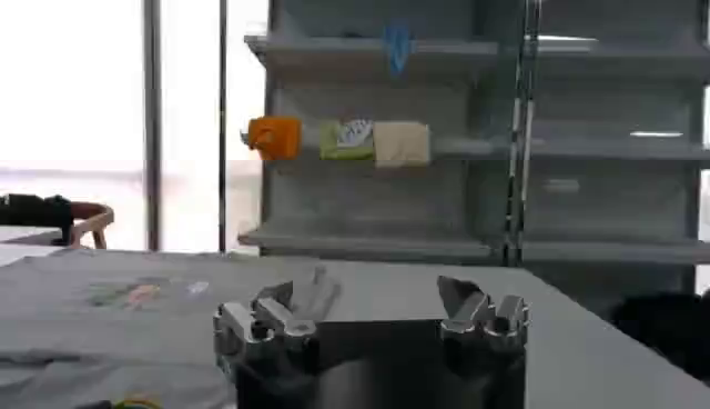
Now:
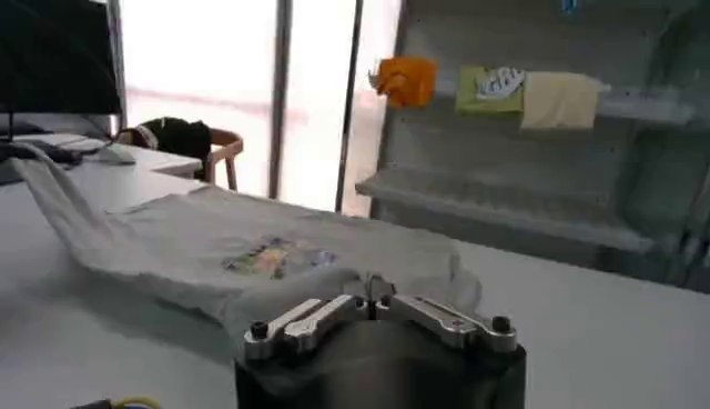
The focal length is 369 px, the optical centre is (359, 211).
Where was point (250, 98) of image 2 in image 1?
[123, 167]
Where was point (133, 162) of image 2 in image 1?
out of view
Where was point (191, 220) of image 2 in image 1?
[52, 276]
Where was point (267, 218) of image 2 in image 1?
[139, 264]
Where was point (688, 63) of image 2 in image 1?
[485, 112]
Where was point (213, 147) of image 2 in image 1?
[76, 221]
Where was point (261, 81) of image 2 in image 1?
[130, 149]
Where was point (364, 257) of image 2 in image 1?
[237, 281]
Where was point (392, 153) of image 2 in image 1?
[273, 205]
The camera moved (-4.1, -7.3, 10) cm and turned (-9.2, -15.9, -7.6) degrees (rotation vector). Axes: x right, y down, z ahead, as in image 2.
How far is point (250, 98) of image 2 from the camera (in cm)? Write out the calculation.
Match in image 1: (123, 167)
Lens distortion: small
Without the rotation = (123, 167) rotated by (9.2, 15.9, 7.6) degrees = (253, 92)
Disparity in y = 92 − 98 = -6 px, too small to triangulate
Estimated depth ≈ 208.4 cm
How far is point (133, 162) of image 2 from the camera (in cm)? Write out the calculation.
Match in image 1: out of view, so can't triangulate
Estimated depth ≈ 96.8 cm
